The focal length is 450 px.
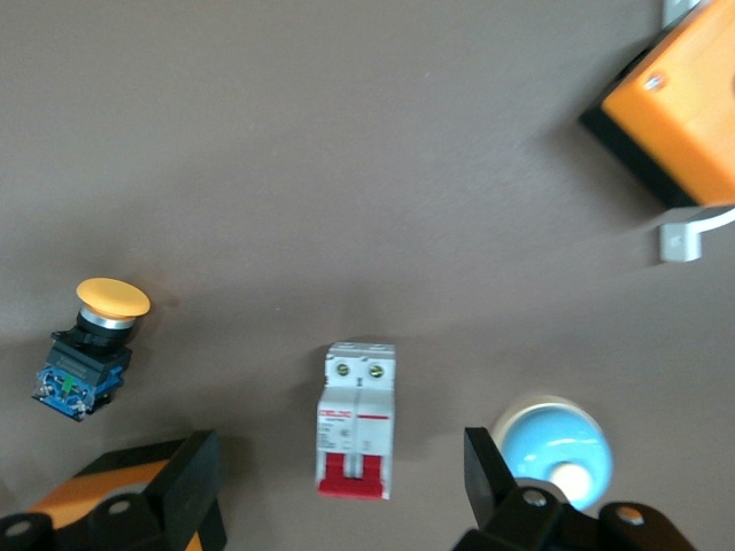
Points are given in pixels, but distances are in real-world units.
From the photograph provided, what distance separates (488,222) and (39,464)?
33.1 centimetres

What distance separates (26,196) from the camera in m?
0.28

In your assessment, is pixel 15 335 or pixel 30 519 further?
pixel 15 335

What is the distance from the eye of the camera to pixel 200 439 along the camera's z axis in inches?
5.48

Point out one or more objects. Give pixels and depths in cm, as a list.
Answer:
- circuit breaker (356,419): 21.2 cm

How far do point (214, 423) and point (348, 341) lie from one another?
0.10 meters

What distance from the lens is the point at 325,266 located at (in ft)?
0.89

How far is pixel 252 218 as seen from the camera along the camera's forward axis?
27.1 centimetres

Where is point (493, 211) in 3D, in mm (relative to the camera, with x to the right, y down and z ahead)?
(73, -39, 263)

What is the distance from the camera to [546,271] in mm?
264

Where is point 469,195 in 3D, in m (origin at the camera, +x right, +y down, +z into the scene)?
(0.058, -0.048, 0.263)

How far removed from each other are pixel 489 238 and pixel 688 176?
0.10 m

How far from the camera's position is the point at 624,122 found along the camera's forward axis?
212 millimetres

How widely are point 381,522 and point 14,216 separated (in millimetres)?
304

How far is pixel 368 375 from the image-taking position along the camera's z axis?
232 millimetres

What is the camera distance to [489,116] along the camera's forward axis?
258mm

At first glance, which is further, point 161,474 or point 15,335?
point 15,335
